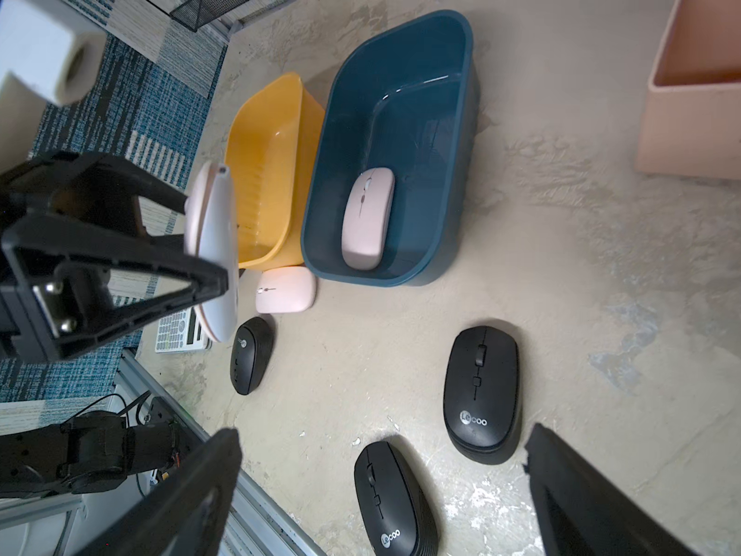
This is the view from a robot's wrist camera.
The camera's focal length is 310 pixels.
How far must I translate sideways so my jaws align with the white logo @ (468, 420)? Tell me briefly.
Something like 2.6 in to the right.
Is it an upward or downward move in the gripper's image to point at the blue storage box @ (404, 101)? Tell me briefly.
Move the hand up.
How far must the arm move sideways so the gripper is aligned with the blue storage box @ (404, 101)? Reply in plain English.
0.9 in to the right to line up with the blue storage box @ (404, 101).
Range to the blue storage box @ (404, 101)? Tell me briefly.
Around 15.0 in.
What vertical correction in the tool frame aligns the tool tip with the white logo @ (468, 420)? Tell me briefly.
Shift 4.4 in down.
